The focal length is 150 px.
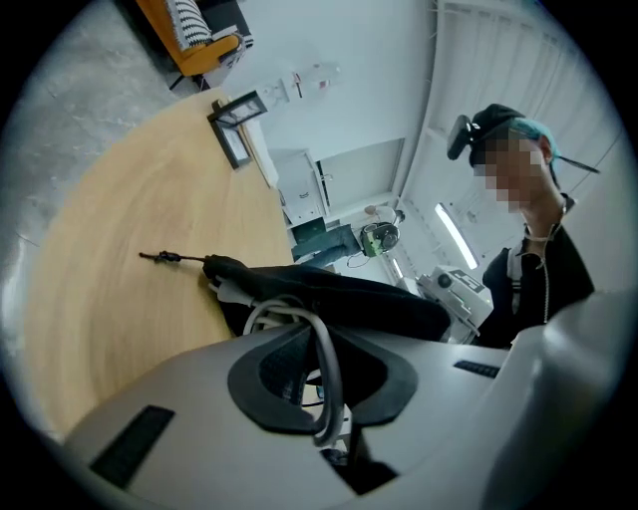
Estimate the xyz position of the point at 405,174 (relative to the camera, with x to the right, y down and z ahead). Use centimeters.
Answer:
(187.5, -160.0, 272.0)

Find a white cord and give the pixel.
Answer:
(324, 358)

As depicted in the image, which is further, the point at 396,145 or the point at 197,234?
the point at 396,145

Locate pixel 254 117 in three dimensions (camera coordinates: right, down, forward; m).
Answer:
(-0.171, -0.369, 0.315)

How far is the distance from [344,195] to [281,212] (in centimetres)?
272.8

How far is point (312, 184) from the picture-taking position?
71.62 inches

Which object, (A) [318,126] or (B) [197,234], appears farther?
(A) [318,126]

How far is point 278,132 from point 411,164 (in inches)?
98.65

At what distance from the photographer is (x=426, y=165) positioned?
7.111 ft

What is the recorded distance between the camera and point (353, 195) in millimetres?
3109

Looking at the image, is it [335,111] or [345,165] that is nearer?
[335,111]

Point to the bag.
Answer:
(348, 299)

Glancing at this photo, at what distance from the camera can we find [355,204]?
3.356 m

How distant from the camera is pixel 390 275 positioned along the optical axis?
4750mm

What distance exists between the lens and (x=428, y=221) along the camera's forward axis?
9.121 feet

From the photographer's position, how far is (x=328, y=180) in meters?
2.558

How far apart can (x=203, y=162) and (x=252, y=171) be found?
238 millimetres

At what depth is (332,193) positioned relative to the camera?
9.481ft

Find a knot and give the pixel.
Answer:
(159, 256)

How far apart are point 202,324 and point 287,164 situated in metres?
2.058
